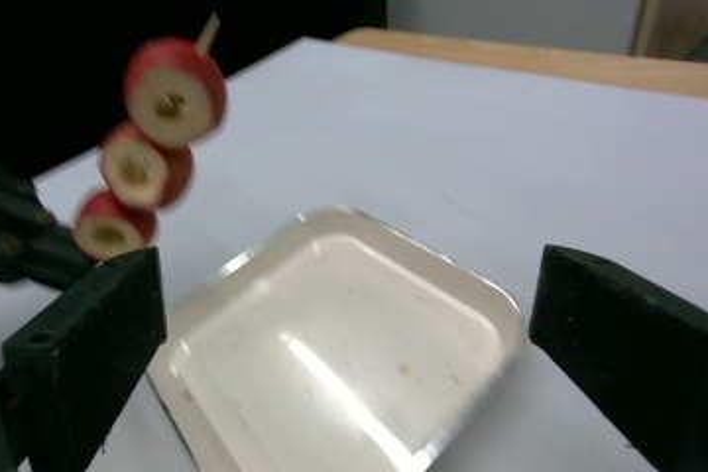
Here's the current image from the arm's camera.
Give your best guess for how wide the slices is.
About 30 millimetres
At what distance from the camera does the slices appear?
About 146 millimetres
